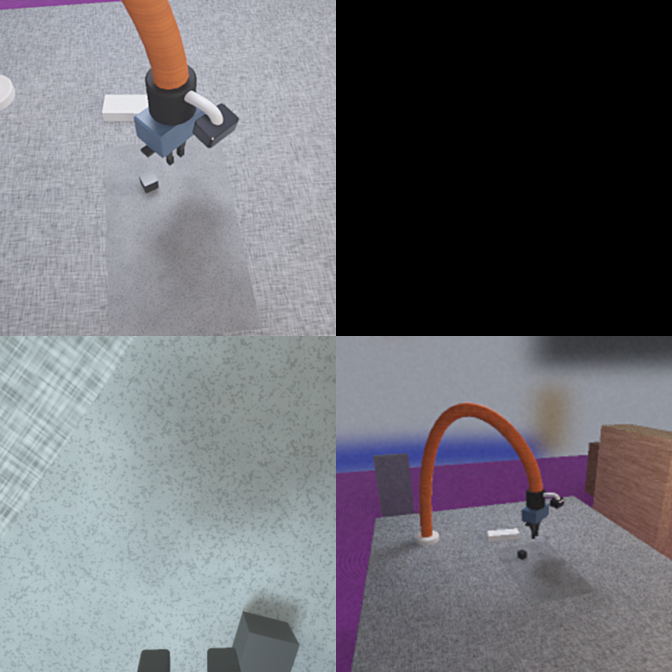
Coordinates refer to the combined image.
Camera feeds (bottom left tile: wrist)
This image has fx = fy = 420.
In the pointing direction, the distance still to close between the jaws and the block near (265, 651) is 4.8 centimeters.
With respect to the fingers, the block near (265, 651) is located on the right.
